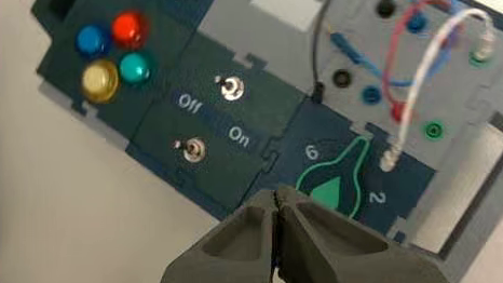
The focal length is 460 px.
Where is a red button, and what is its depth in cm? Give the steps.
Position in the image: (127, 28)
Edges: (129, 11), (129, 49)
Apparent span = 49 - 11 = 38 px
Actual span ~ 2.9 cm
Depth = focal length * actual span / apparent span = 460 * 2.9 / 38 = 35.1 cm
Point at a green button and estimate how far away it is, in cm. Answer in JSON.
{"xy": [134, 67], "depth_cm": 35.1}
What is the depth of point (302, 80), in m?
0.324
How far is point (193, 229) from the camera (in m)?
0.425
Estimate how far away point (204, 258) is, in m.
0.086
